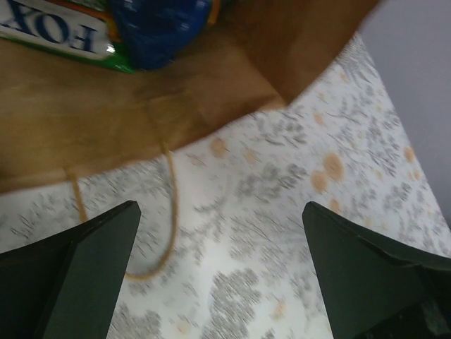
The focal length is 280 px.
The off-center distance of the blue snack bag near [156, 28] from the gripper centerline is 50 millimetres to the left.
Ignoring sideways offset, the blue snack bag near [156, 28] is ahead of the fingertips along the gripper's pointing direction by 137 millimetres.
